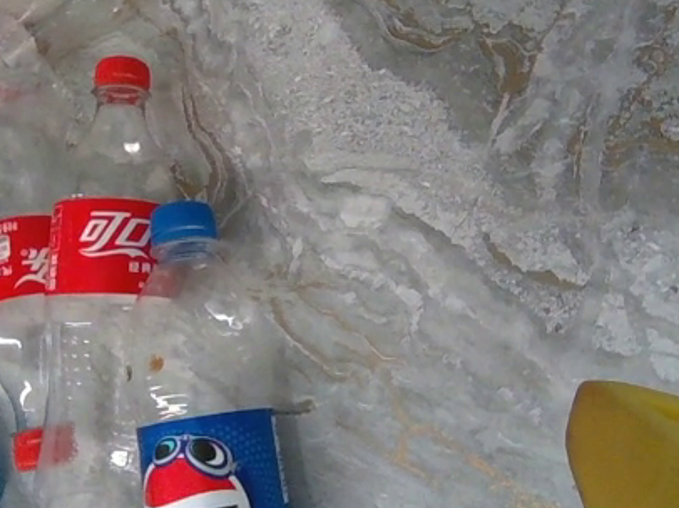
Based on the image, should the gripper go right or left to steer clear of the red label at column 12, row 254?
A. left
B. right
B
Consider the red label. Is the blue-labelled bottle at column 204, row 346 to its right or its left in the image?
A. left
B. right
B
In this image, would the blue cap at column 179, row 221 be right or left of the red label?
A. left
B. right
B
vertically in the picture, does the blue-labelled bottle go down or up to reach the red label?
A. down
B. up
B
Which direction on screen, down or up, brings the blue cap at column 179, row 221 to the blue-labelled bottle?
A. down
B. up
A
